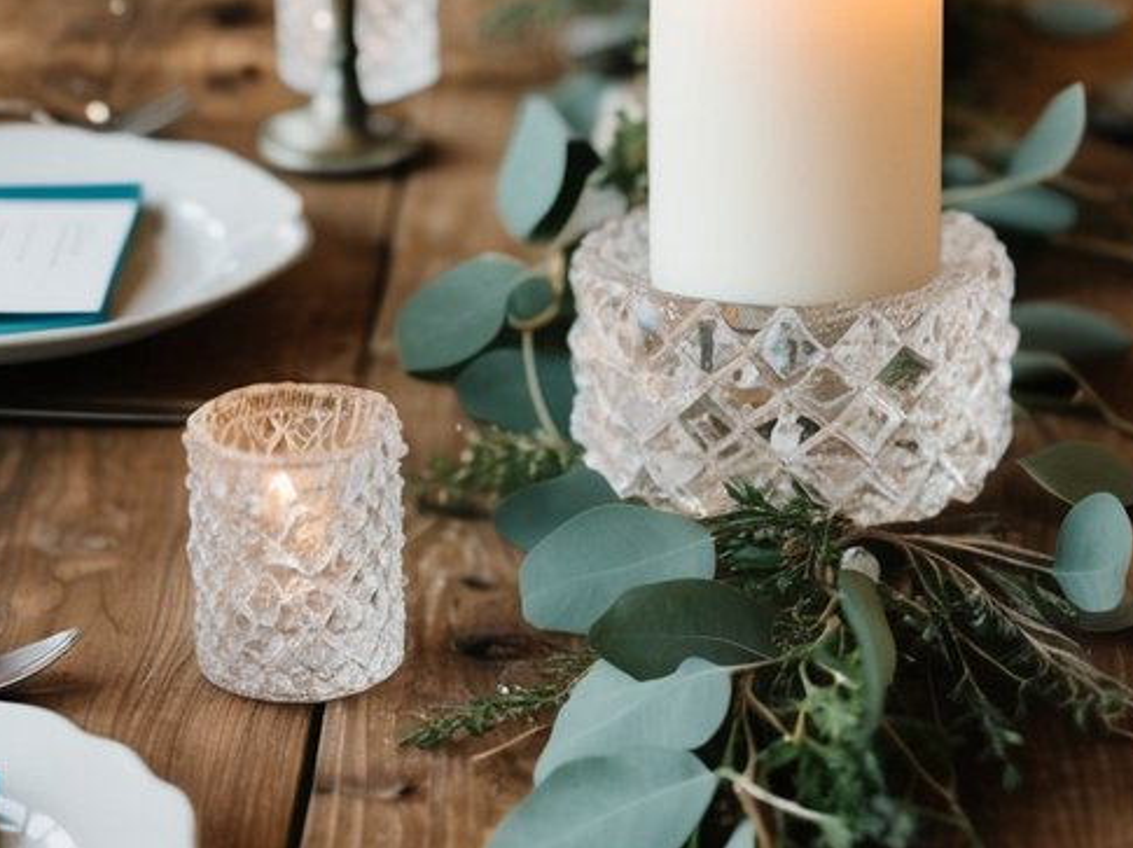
* **the crystal votive holder at (793, 381) camera depth:** 5.6 feet
* **3D dist the spot at pixel (384, 786) to the crystal votive holder at (793, 381):** 0.6 feet
* **far object the spot at pixel (143, 47) vs the spot at pixel (968, 349):** the spot at pixel (143, 47)
